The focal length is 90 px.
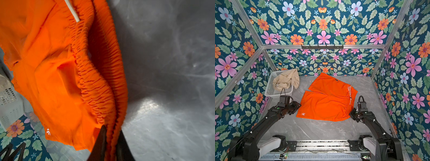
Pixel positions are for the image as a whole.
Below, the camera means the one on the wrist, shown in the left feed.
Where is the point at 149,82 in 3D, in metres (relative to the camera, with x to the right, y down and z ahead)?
(0.044, 0.002, 0.095)

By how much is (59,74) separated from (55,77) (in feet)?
0.14

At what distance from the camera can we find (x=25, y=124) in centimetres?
67.7

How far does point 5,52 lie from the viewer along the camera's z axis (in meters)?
0.31

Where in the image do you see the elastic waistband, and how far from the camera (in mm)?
(98, 78), 92 mm

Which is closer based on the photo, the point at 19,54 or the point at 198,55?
the point at 198,55

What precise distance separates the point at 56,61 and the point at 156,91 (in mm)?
151

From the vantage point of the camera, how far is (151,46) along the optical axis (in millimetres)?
83

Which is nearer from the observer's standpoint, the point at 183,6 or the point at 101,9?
the point at 183,6

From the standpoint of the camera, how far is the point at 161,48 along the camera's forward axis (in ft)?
0.26

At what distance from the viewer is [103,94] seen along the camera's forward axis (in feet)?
0.30

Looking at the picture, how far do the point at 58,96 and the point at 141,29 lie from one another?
0.659 ft

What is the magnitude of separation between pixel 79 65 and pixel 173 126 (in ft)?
0.39

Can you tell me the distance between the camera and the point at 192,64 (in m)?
0.07

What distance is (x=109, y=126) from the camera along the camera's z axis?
79mm

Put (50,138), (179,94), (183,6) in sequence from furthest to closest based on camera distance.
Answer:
1. (50,138)
2. (179,94)
3. (183,6)

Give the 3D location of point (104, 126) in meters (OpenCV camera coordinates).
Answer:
(-0.002, 0.042, 0.089)

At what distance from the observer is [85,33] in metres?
0.10
